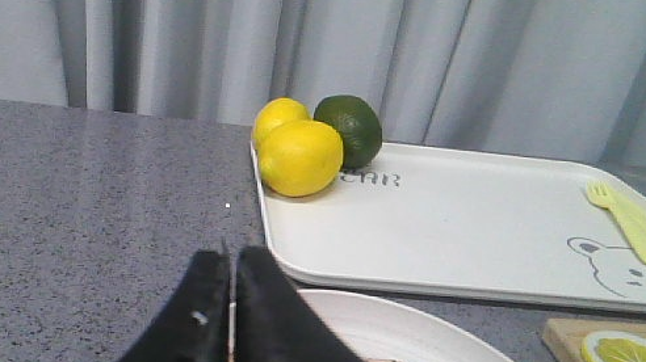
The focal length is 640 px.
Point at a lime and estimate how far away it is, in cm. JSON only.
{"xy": [353, 118], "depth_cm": 60.1}
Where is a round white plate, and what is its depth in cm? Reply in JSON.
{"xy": [380, 328], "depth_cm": 37.3}
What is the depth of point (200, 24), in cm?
73.8
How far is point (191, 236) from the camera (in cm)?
47.7
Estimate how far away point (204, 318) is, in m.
0.092
